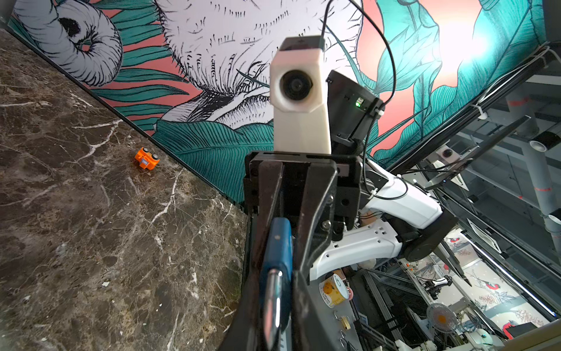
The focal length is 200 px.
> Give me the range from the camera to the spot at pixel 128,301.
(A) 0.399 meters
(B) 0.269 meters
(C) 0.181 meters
(B)
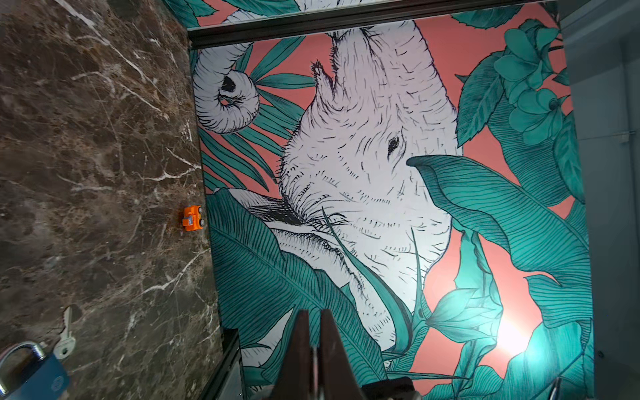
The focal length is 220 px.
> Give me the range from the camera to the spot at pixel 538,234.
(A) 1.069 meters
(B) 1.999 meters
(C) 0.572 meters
(C)
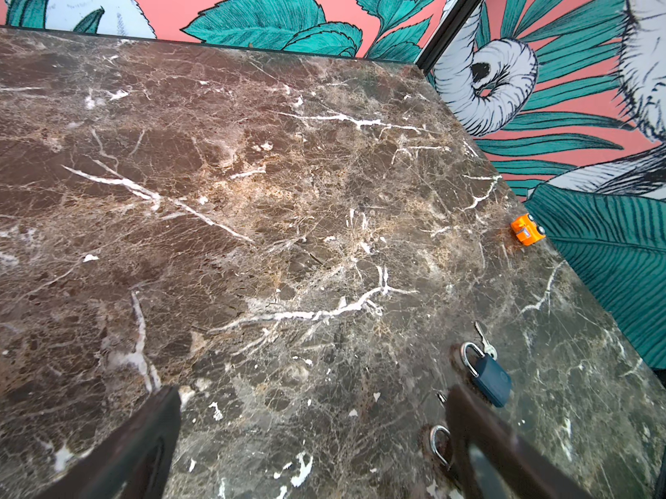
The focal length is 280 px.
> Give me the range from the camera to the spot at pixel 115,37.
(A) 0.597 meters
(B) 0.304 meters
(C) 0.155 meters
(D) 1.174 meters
(B)
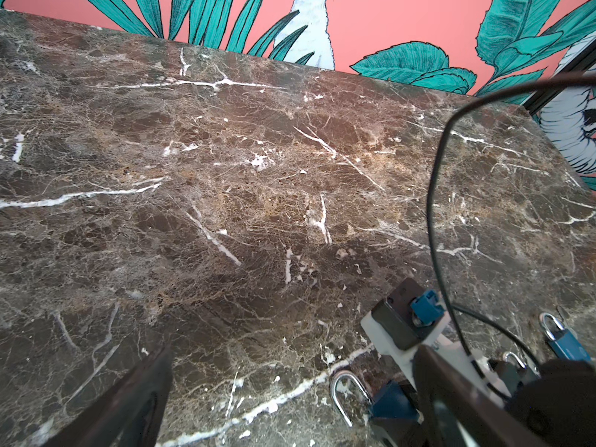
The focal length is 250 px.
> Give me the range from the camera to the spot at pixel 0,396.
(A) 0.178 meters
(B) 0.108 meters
(A)
